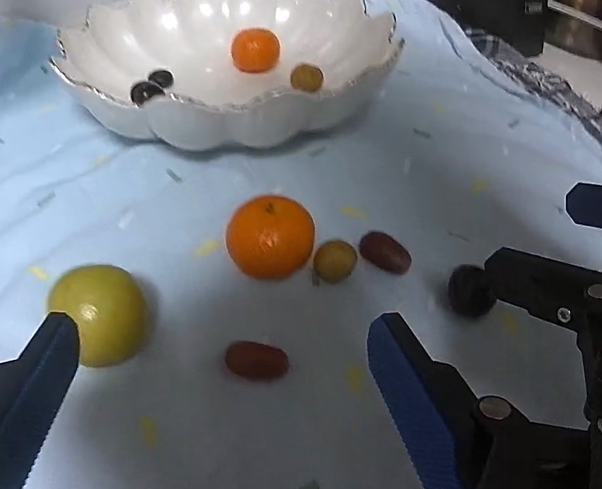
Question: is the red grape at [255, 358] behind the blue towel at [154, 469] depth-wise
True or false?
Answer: true

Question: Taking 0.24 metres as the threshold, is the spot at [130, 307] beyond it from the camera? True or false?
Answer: false

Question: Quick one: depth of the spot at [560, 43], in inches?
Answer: 21.2 inches

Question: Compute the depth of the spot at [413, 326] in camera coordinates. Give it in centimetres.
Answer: 22.4 centimetres

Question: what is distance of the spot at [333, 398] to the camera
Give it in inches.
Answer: 7.7 inches

